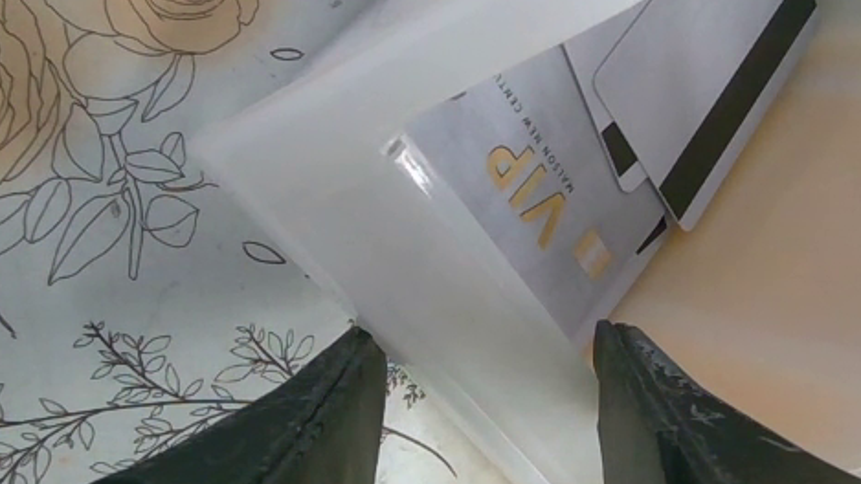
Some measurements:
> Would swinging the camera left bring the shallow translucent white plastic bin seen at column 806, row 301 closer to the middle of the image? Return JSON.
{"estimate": "no"}
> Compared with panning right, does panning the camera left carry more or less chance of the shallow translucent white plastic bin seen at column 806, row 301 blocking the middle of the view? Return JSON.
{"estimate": "less"}
